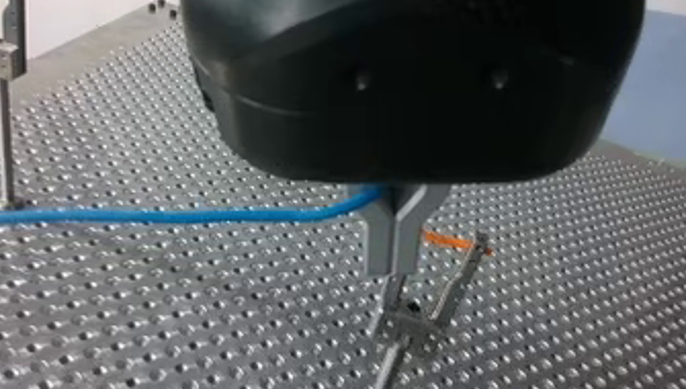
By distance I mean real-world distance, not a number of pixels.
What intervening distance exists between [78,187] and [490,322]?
336 millimetres

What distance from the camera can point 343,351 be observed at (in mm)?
410

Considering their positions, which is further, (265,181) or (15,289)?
(265,181)

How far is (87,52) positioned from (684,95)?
3.177 ft

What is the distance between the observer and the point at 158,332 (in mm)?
386

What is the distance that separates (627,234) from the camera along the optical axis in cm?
64.8

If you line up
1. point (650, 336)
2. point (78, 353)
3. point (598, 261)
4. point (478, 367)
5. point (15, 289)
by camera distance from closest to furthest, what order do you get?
point (78, 353) → point (15, 289) → point (478, 367) → point (650, 336) → point (598, 261)

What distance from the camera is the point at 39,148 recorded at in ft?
1.703

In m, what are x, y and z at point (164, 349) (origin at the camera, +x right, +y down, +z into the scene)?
(-0.108, 0.094, 0.376)

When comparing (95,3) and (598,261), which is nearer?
(598,261)

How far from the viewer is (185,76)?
2.307ft

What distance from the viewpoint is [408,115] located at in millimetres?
86

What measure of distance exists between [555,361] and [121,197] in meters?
0.355

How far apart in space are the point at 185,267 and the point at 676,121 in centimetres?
94.6

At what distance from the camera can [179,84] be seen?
0.683m

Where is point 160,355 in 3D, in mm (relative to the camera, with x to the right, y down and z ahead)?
(-109, 97, 371)

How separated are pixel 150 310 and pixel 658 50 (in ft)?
3.597

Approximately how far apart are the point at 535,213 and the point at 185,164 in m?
0.350

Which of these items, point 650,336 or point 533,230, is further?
point 533,230

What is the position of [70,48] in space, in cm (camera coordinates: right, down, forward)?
(-29.9, -16.0, 69.2)

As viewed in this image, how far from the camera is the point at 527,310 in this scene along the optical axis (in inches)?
19.57

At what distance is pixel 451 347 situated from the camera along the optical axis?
0.439 metres

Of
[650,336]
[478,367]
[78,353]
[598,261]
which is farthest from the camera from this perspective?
[598,261]
